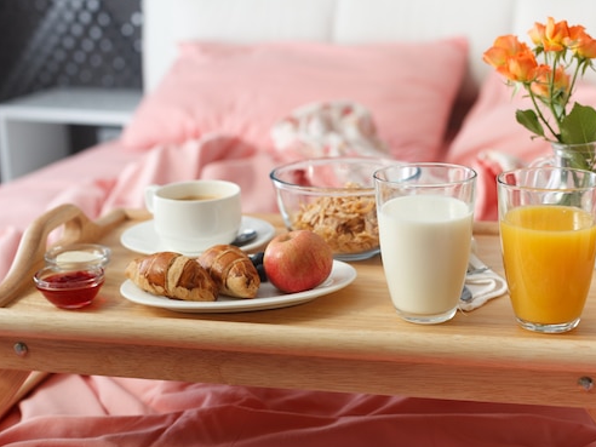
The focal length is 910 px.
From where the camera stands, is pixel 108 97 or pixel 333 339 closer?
pixel 333 339

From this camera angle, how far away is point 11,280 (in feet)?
3.93

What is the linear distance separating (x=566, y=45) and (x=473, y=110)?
1.28m

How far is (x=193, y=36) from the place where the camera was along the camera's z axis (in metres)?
2.82

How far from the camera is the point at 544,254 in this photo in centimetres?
100

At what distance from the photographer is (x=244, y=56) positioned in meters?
2.55

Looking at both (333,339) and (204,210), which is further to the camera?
(204,210)

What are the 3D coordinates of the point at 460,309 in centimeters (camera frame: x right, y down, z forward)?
(20, 10, 109)

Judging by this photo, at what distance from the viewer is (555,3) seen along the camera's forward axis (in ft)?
8.04

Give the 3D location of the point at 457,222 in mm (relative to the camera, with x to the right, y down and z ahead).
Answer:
(178, -1, 1012)

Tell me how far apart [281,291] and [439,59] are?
149 cm

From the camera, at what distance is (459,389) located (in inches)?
40.0

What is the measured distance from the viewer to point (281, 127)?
2225mm

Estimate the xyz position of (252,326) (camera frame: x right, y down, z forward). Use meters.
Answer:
(-0.05, 0.12, 1.03)

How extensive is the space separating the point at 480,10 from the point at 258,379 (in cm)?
179

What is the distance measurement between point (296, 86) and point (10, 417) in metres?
1.32

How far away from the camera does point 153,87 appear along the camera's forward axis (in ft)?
9.77

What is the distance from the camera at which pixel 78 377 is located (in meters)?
1.39

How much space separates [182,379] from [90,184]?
110 centimetres

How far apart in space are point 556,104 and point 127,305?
61cm

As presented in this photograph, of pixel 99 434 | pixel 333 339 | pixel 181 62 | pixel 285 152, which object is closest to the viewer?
pixel 333 339

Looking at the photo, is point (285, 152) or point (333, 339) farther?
point (285, 152)

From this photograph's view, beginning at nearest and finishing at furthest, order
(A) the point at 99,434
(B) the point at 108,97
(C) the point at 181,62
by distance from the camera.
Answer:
(A) the point at 99,434, (C) the point at 181,62, (B) the point at 108,97
